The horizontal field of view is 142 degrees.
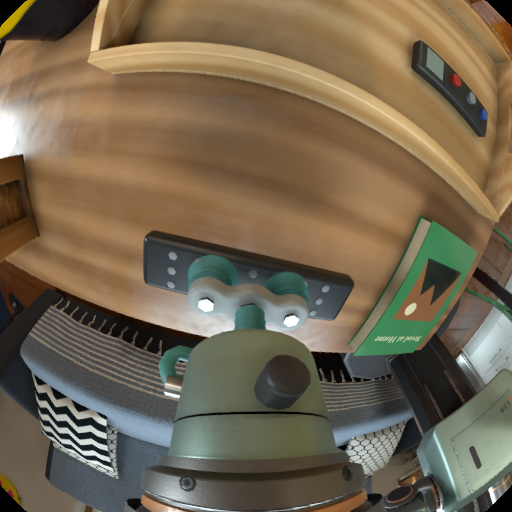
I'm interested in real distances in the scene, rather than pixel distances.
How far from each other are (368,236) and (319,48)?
182mm

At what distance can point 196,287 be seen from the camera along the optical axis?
10.3cm

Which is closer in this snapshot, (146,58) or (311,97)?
(146,58)

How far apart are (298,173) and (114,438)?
1.15m

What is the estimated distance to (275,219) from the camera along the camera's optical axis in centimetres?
17.6

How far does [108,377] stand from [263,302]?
2.320 ft

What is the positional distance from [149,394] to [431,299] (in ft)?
2.42

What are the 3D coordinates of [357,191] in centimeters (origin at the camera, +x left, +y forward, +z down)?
(-9.2, 16.5, -5.8)

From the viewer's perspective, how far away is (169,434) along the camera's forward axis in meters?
0.46

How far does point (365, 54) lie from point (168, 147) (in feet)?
0.64

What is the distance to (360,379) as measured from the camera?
0.81m

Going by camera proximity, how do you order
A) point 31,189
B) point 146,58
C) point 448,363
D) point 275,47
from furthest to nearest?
point 448,363
point 31,189
point 275,47
point 146,58

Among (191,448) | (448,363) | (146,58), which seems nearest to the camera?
(191,448)

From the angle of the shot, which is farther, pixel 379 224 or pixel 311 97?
pixel 379 224

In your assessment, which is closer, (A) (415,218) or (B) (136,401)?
(A) (415,218)

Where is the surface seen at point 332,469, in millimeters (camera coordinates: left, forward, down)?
(-16, 24, 44)

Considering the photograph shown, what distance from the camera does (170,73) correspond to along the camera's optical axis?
0.11m

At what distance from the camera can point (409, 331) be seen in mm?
228

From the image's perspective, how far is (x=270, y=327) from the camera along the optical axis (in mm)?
233

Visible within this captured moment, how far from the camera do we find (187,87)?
0.400 ft

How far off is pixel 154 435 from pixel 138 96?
931 mm

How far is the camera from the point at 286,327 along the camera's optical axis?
11.7cm

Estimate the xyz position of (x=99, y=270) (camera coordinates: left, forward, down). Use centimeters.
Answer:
(18.2, 19.2, 1.7)
